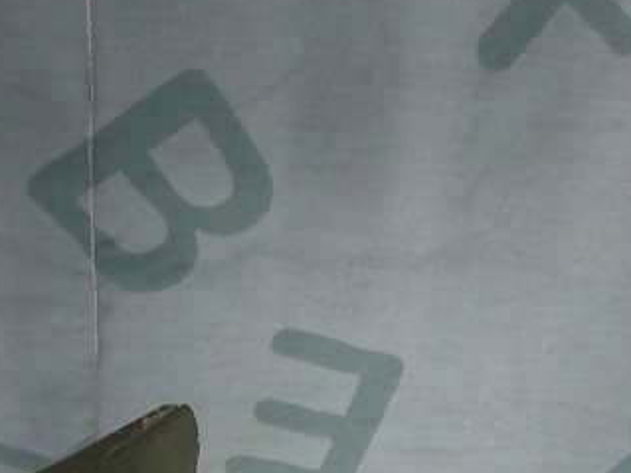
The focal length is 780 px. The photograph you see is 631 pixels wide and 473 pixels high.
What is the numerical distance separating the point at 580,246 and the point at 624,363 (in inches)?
1.85

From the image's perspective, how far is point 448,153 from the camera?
211 millimetres

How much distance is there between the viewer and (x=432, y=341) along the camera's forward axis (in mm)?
234

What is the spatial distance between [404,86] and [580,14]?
0.049 meters

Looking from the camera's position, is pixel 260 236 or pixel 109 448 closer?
pixel 109 448

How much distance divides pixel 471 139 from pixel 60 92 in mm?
104

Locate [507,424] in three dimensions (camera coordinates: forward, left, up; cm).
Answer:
(24.8, -6.4, -6.3)

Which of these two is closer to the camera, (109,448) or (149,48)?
(109,448)

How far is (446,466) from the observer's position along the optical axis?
0.254 metres

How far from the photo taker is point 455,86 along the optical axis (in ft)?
0.671

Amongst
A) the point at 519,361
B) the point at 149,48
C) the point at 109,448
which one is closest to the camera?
the point at 109,448

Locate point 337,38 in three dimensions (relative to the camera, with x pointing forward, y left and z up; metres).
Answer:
(0.199, -0.006, 0.049)

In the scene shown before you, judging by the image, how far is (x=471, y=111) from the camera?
0.680 ft

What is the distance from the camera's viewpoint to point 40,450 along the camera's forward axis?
240 mm

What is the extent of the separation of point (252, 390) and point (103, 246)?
6.1 centimetres

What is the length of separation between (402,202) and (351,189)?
1.5 centimetres

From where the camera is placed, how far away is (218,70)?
7.88 inches

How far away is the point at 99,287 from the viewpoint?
220 mm

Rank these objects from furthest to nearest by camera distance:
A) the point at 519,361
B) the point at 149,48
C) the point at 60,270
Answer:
the point at 519,361 > the point at 60,270 > the point at 149,48

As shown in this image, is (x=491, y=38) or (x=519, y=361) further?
(x=519, y=361)

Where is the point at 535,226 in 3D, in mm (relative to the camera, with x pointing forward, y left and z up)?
(221, -64, 3)

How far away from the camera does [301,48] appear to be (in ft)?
0.654

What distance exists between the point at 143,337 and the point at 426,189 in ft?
0.298
